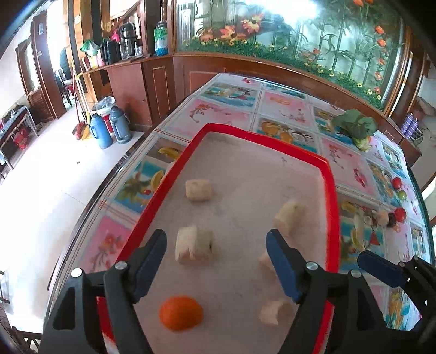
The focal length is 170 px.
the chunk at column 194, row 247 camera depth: 13.0 cm
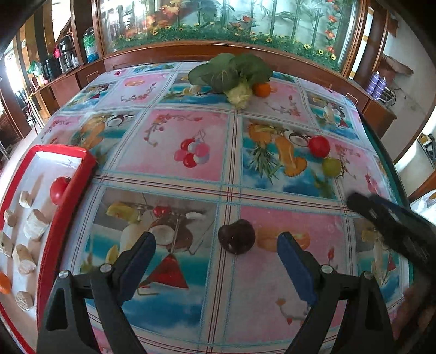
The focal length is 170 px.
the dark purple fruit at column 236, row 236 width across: 2.8 cm
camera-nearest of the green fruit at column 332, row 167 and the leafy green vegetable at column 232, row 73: the green fruit
